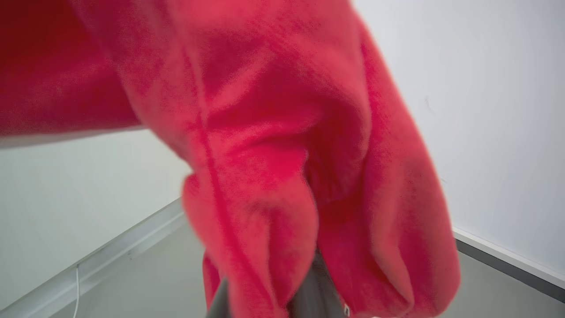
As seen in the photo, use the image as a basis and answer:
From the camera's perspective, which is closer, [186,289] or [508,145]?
[508,145]

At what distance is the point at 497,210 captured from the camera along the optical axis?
0.454m

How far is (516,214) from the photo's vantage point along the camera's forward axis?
42.8 centimetres

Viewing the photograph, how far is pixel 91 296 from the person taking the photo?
0.558 meters

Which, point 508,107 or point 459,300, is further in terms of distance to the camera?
point 459,300

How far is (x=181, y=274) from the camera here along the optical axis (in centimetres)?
56.5

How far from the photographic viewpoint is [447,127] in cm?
44.5

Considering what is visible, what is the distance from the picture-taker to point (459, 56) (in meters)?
0.366

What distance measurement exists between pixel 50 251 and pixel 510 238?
1.080 m

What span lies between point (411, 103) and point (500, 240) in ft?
1.257

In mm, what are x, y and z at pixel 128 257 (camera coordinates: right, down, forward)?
(-471, 256, 652)

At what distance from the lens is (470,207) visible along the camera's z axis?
49.9 centimetres

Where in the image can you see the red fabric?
[273,145]

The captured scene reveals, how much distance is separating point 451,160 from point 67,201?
3.088 ft

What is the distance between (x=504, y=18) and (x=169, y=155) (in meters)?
0.808

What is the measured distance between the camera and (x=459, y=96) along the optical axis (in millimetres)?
399

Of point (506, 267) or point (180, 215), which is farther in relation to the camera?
point (180, 215)

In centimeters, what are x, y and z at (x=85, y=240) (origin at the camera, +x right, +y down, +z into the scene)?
(-55.3, 18.5, 59.2)
